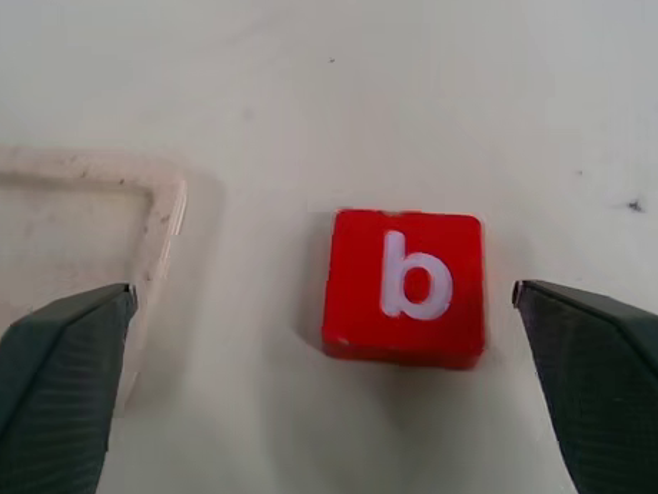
**How far is the point at 439,493 from where the picture was taken, in m? Just the number.**
0.102

**Depth estimate for the point at 243,317, please. I need it in m. Just the number.**
0.121

**depth of the point at 45,145
I need it in m. Just the number.**
0.141

**Checking: how far is the point at 378,320 from my camera right now, in m? Just the number.**
0.107

**Work out which of the point at 499,340 and the point at 657,438 is closer to the camera.**
point at 657,438

**Can you measure the point at 243,317 to the point at 356,403, in m? Just the number.**
0.030

**What distance is the point at 356,403 from the camera at, in m? Just the number.**
0.111

